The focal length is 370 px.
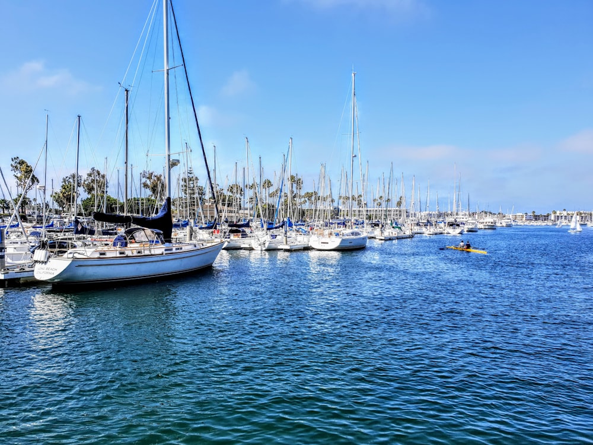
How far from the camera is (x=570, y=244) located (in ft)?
249

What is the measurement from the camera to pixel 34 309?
62.4ft

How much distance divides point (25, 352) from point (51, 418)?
558 cm

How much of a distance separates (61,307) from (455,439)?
19.5 meters

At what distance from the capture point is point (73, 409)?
930cm

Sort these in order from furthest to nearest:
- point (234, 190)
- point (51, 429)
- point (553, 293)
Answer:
point (234, 190)
point (553, 293)
point (51, 429)

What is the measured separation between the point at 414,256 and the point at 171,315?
38.2 m

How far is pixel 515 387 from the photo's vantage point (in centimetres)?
1094

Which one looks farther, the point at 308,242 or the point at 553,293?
the point at 308,242

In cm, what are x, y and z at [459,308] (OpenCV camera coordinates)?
(912, 480, 2100)

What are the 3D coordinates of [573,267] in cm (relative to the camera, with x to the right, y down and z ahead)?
(2950, 484, 3997)

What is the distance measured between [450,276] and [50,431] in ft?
102

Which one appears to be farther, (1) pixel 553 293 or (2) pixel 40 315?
(1) pixel 553 293

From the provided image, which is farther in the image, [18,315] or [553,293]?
[553,293]

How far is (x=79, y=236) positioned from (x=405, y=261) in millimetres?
33832

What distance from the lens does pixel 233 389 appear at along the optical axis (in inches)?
416

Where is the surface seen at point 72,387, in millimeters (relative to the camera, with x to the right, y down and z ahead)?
(-6278, 4603, 10484)

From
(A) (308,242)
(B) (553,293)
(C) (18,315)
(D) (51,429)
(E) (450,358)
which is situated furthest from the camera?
(A) (308,242)

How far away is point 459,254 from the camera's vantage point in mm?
53250

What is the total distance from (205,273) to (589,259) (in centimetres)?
4868

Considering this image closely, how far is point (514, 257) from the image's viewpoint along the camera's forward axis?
50.2 metres

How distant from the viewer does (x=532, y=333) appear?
16.4 meters

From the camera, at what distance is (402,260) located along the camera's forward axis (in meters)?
45.1
